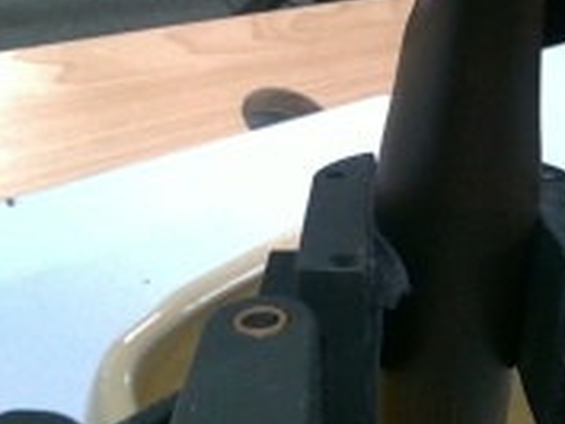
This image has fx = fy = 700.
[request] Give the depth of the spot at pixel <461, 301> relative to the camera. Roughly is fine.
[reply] About 9 cm from the camera.
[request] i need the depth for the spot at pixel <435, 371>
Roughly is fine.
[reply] Approximately 9 cm.
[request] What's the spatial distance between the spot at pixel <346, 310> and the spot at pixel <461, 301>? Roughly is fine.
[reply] I'd say 2 cm.
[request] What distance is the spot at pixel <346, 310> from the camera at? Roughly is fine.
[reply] Looks like 8 cm.
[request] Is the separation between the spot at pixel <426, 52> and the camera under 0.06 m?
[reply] No
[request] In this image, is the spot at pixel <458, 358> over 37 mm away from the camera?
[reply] Yes
